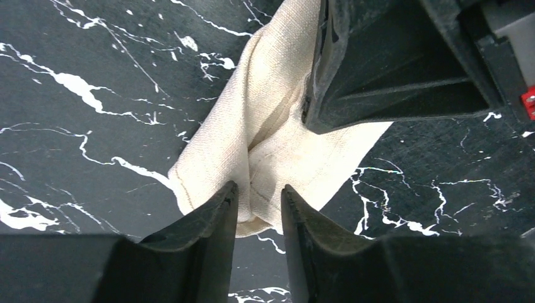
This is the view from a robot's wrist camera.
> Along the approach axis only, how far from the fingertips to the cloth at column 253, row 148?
0.021 m
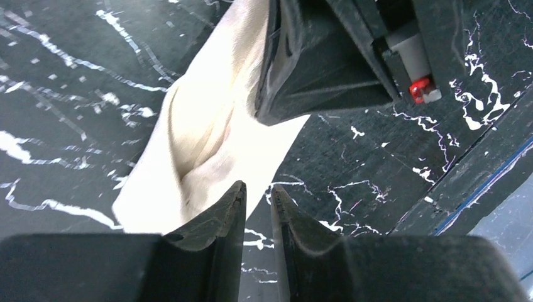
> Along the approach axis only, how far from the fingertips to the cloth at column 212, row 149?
0.040 m
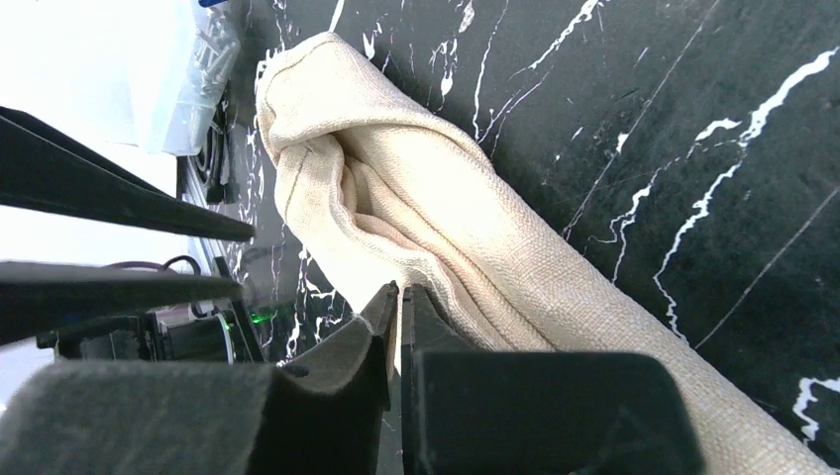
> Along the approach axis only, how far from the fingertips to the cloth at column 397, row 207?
0.029 m
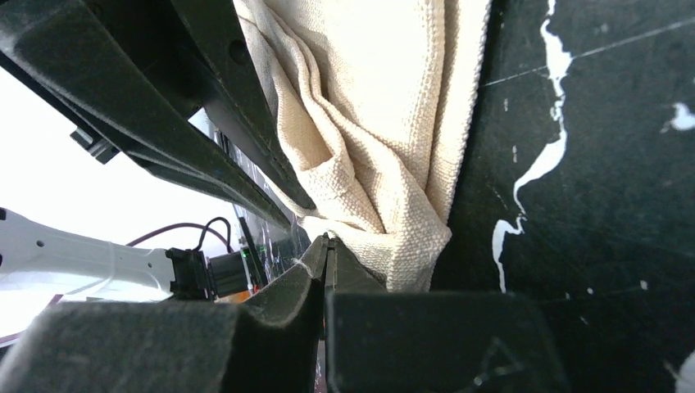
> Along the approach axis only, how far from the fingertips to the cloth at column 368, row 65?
0.007 m
